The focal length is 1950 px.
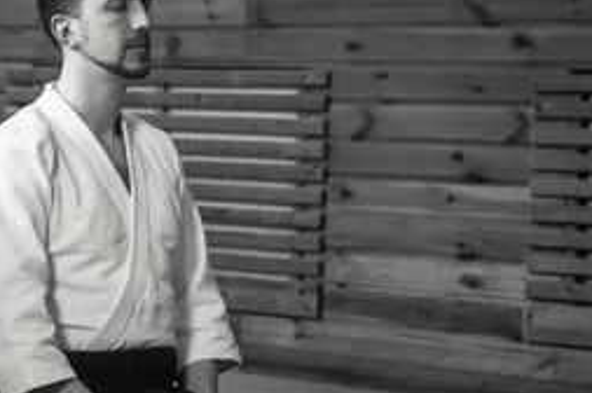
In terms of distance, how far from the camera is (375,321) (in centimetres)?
624

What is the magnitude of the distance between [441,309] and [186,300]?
2.27 metres

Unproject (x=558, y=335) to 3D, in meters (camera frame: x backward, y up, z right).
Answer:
(-5.82, -0.41, 0.77)

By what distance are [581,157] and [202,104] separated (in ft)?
4.66

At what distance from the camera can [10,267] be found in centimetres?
357

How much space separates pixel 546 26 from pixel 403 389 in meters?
1.22

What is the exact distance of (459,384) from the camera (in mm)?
6026

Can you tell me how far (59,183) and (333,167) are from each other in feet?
8.83

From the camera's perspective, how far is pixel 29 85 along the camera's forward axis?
7050 millimetres

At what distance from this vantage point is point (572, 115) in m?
5.75

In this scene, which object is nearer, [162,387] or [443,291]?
[162,387]

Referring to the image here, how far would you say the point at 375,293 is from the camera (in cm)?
623

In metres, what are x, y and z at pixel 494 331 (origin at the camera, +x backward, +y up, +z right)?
(-5.97, -0.41, 0.60)

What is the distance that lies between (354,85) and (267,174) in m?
0.45

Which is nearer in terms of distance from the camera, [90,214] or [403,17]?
[90,214]

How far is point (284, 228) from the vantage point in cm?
642

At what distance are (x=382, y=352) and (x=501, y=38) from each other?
106 centimetres

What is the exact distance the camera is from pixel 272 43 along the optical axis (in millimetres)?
6410

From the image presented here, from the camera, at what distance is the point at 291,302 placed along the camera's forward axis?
20.9 ft

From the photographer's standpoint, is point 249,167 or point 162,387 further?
point 249,167

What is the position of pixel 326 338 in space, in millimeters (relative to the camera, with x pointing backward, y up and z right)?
(-6337, -460, 99)
